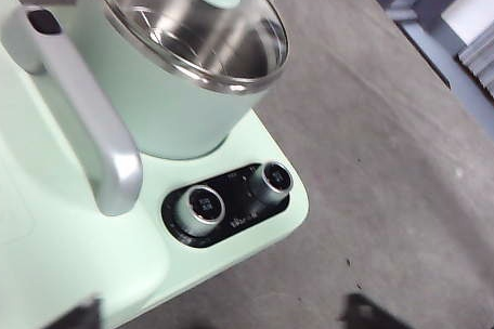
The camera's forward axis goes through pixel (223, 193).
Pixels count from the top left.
Where is the knob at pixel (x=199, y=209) located with respect to the camera? Answer as x, y, z in cm, with axes x right, y down, z forward. Answer: (-1.7, 1.2, 34.5)
